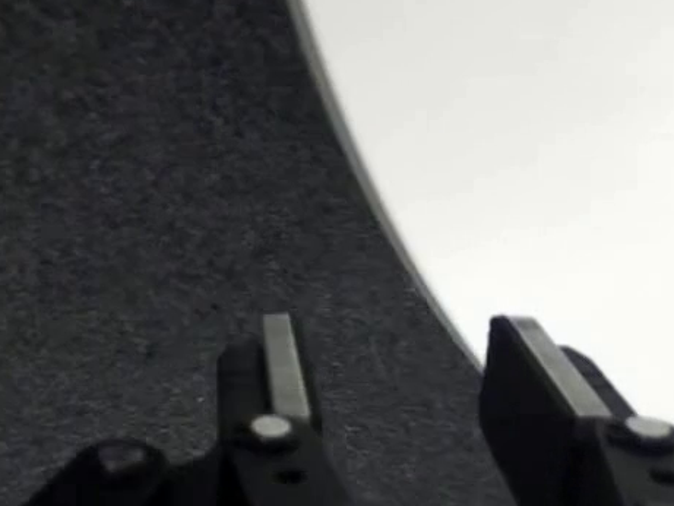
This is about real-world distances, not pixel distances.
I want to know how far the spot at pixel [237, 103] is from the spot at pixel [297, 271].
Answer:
~0.23 metres
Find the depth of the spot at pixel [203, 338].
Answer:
~1.25 metres
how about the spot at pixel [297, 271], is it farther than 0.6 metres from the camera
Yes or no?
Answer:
yes
